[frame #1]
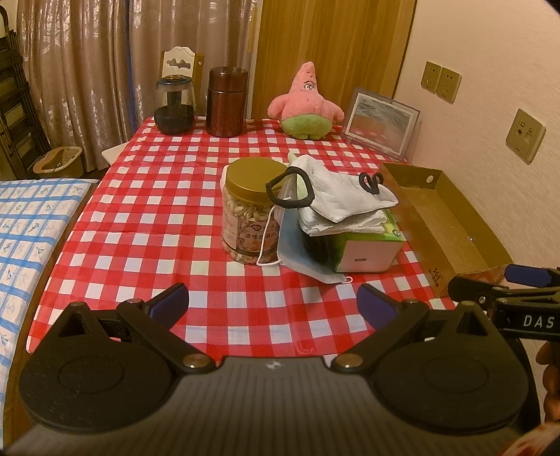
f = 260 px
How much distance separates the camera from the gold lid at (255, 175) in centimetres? 35 centimetres
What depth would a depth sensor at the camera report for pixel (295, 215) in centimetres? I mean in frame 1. 34 centimetres
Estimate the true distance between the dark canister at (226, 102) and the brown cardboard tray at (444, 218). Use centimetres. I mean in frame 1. 64 centimetres
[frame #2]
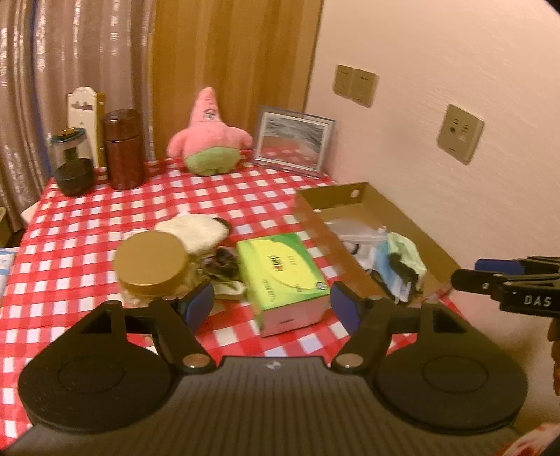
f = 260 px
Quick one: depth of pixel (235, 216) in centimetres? 57 centimetres
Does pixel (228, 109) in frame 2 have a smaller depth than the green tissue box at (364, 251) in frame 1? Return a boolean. false
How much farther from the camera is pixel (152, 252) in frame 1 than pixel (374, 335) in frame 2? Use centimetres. 32 centimetres
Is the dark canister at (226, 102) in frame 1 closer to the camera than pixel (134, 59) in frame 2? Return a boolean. true
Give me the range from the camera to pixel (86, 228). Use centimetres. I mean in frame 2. 46 centimetres
